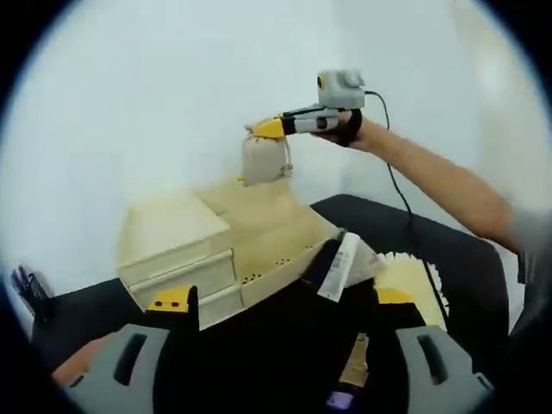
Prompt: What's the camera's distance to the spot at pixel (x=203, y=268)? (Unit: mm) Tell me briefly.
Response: The camera is separated from the spot at pixel (x=203, y=268) by 182 mm.

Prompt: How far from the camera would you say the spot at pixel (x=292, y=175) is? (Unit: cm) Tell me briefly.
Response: The spot at pixel (x=292, y=175) appears at a camera distance of 54.3 cm.

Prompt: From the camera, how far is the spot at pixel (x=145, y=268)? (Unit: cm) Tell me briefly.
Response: Looking through the camera, the spot at pixel (x=145, y=268) is about 13.6 cm away.

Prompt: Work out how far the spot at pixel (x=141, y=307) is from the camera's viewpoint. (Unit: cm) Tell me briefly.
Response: In camera coordinates, the spot at pixel (x=141, y=307) has a depth of 13.7 cm.

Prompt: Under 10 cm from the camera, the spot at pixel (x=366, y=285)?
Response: No.

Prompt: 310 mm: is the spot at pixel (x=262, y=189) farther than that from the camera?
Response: Yes.

